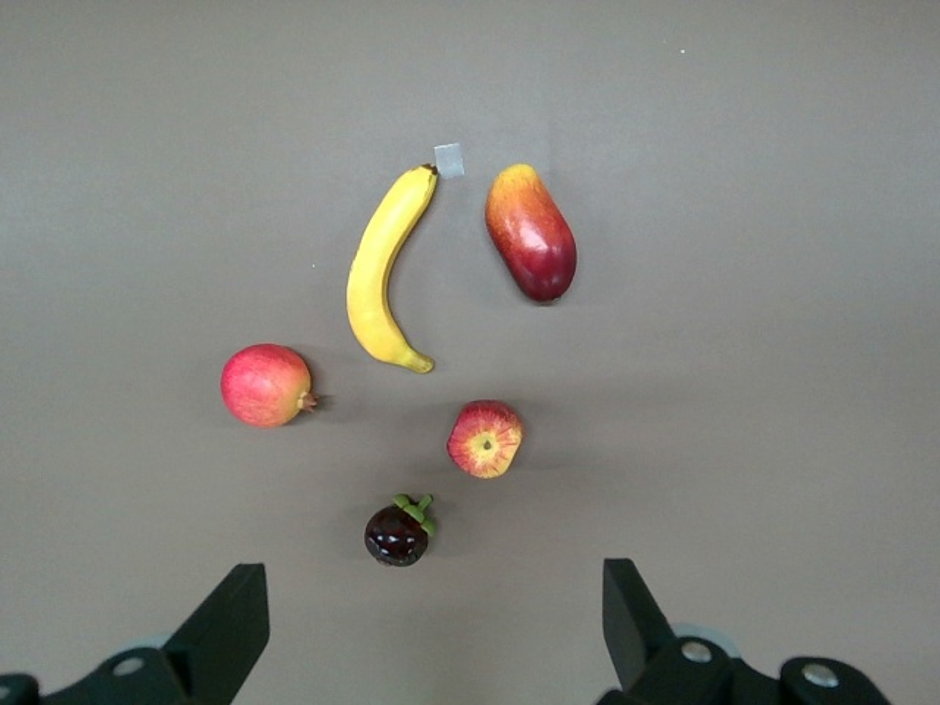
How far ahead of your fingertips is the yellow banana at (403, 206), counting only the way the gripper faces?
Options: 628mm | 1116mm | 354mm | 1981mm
354mm
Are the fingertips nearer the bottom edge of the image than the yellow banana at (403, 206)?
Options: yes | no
yes
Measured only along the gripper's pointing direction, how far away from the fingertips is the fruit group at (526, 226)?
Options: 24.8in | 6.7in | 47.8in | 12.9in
12.9in
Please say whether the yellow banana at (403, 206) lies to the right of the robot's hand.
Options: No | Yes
No
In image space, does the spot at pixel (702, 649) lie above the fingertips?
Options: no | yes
no
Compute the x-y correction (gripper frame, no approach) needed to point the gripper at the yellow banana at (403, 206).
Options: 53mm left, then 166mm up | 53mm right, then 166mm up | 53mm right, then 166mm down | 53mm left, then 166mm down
53mm left, then 166mm up
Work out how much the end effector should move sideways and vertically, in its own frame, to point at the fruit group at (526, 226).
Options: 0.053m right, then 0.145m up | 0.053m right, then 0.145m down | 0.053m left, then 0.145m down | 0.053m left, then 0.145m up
0.053m right, then 0.145m up
